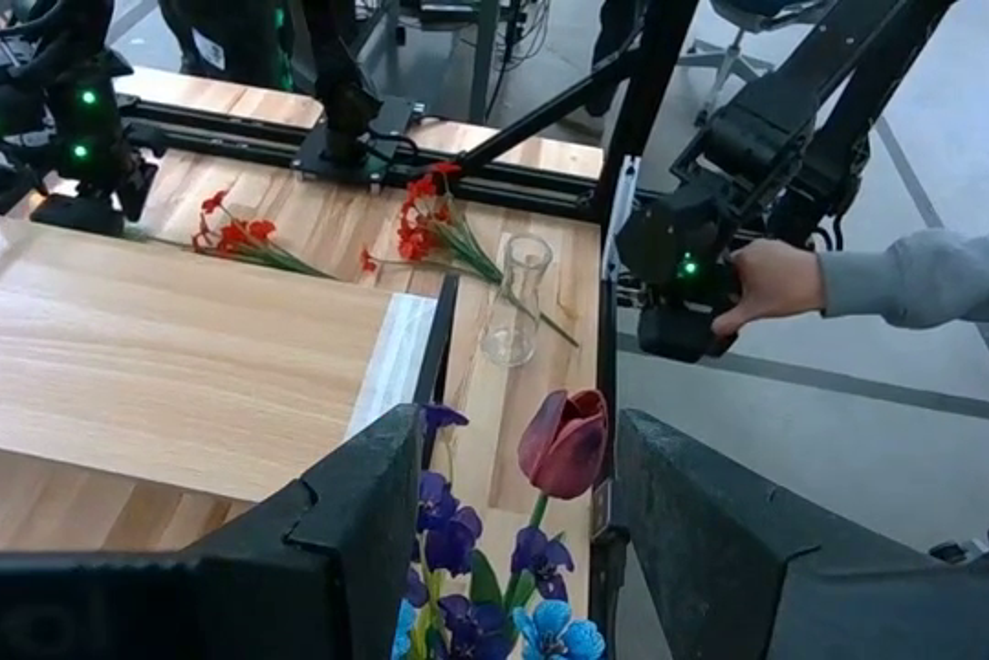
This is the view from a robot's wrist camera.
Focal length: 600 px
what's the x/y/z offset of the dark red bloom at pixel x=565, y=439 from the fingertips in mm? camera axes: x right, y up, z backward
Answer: (26, -22, -126)
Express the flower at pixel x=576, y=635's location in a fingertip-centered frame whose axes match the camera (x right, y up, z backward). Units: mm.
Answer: (27, -89, -101)
